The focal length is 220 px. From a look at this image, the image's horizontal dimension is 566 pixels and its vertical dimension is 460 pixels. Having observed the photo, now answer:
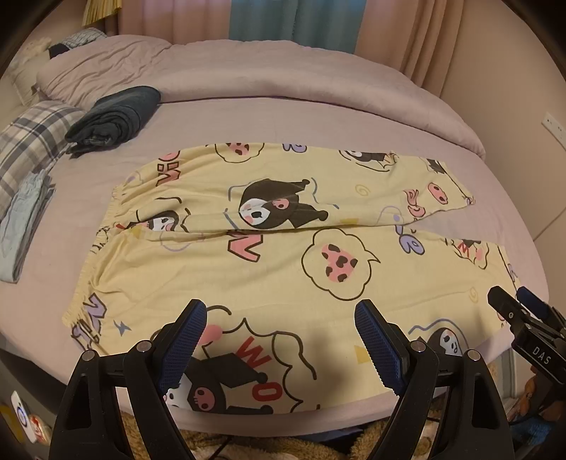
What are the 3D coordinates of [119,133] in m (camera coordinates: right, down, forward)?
(-0.354, -0.232, 0.330)

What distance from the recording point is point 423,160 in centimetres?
42.0

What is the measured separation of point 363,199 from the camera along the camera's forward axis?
0.306 meters

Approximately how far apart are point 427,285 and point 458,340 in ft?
0.292

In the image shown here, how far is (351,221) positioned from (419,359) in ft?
0.706

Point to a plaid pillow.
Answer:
(32, 142)

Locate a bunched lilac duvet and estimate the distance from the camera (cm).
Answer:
(283, 74), 47.0 cm

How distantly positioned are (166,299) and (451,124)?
919 mm

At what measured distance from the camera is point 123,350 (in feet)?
0.500

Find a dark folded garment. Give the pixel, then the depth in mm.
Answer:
[117,117], 303 mm

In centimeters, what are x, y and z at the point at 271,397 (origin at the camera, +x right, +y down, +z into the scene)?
(-1.0, 13.5, 15.2)

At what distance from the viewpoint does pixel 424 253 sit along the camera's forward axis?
259mm

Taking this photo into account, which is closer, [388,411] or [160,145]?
[388,411]

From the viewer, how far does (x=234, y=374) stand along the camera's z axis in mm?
161

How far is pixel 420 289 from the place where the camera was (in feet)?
0.731

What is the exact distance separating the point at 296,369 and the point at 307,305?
63mm

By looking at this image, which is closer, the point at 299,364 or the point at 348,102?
the point at 299,364

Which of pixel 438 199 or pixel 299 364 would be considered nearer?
pixel 299 364

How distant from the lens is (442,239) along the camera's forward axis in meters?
0.279

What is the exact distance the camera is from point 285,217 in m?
0.243
